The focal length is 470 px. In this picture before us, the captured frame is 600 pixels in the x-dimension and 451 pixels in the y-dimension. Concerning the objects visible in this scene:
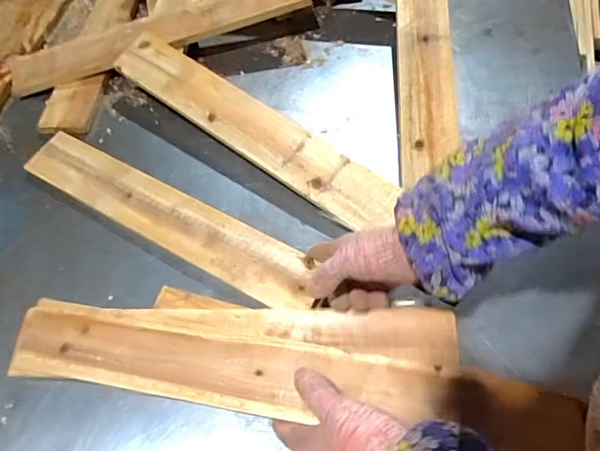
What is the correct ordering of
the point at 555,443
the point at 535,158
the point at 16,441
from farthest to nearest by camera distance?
the point at 16,441, the point at 555,443, the point at 535,158

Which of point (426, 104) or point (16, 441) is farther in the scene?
point (426, 104)

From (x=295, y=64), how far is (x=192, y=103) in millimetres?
211

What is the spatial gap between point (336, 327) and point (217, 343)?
0.429ft

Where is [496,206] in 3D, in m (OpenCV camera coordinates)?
(0.170, -0.017, 0.406)

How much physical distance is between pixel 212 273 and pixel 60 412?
226 mm

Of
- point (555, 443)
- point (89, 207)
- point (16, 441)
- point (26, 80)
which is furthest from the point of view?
point (26, 80)

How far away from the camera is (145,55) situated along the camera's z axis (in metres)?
0.738

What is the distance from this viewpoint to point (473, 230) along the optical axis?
42.8cm

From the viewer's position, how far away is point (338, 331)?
51.9cm

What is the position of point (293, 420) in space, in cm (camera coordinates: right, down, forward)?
(-0.7, 19.4, 46.7)

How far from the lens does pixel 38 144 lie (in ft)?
2.377

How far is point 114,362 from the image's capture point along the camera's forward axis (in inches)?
19.68

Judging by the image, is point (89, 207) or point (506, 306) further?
point (89, 207)

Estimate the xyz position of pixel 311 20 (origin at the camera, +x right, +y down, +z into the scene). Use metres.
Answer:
(0.020, -0.371, 0.852)

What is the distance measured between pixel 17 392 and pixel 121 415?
123 millimetres

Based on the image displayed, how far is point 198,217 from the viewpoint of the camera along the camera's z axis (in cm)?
62.8

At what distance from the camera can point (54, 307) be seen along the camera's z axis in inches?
21.16

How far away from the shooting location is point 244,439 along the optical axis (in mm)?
505

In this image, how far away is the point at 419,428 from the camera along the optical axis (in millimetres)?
369

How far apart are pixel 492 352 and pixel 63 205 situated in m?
0.599

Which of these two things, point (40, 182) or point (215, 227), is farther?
point (40, 182)

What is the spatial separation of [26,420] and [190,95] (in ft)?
1.533
